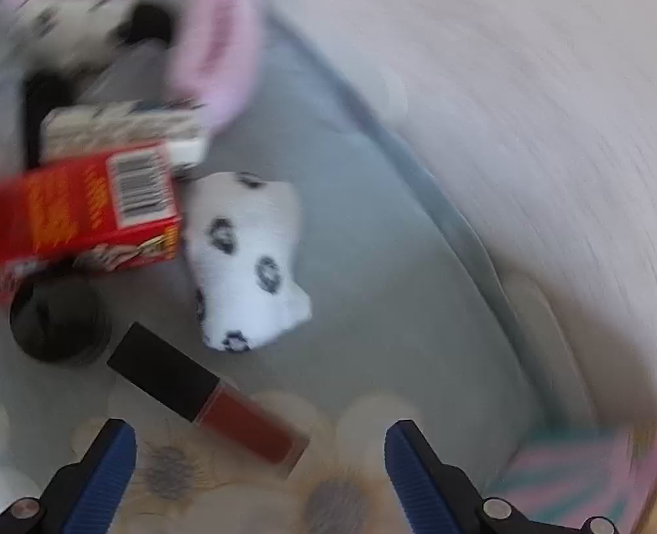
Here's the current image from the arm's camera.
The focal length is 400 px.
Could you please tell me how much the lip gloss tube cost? I'm sorry, but the photo can't tell me what the lip gloss tube cost.
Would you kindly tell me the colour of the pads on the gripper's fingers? The pads on the gripper's fingers are blue.
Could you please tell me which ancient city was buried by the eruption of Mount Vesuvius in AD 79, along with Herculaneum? Pompeii was buried along with Herculaneum in that eruption.
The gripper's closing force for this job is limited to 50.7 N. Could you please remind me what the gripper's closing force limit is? 50.7 N
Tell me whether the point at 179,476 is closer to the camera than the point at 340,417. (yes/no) yes
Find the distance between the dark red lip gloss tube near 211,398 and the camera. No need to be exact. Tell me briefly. 0.16 meters, roughly.
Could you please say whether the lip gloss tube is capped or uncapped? It is capped.
